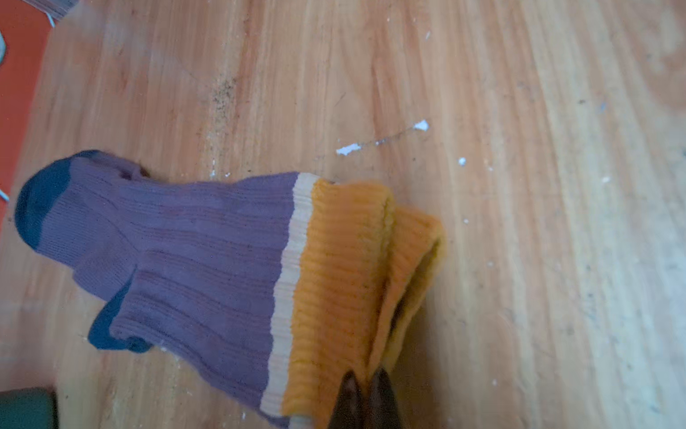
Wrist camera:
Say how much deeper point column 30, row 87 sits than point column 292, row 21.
About 30.3 cm.
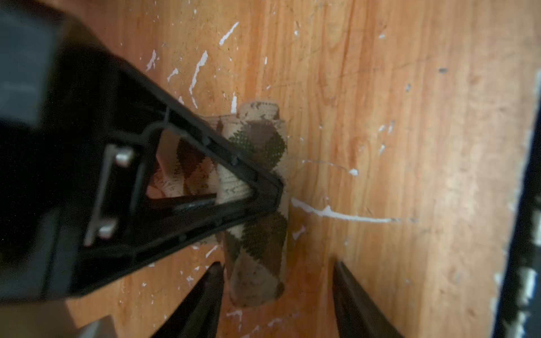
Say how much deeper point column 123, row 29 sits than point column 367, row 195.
About 9.8 cm.
